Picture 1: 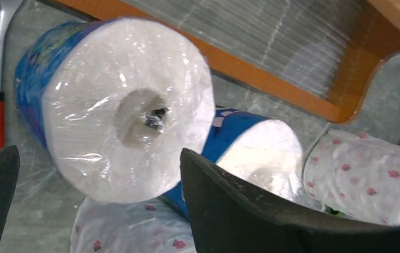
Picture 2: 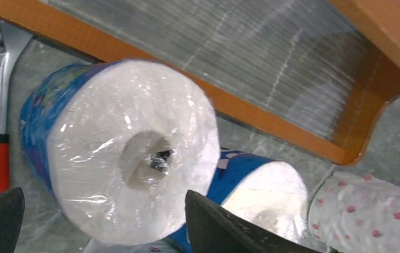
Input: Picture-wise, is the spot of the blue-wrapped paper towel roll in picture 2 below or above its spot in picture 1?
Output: below
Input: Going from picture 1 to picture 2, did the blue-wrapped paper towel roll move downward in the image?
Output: yes
